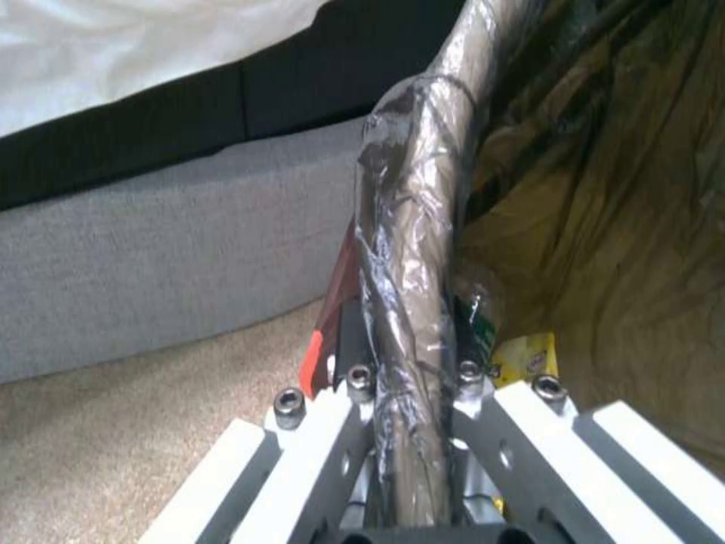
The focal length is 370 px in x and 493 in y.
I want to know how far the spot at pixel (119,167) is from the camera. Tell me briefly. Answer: Around 322 millimetres.
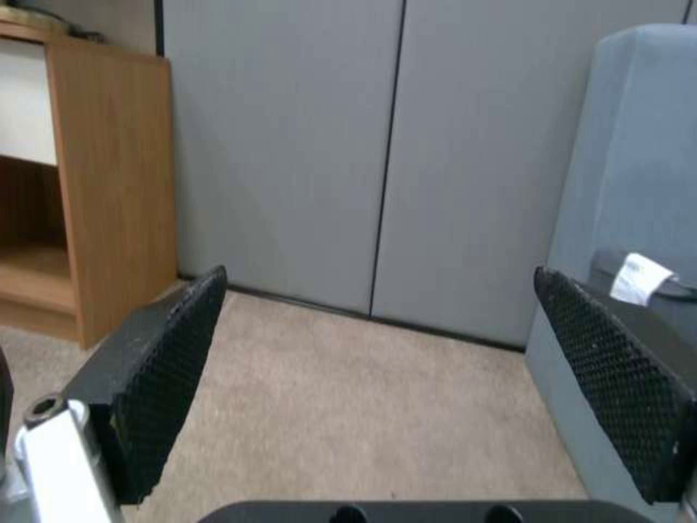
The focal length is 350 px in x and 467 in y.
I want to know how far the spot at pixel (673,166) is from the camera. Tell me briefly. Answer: Around 579 millimetres.
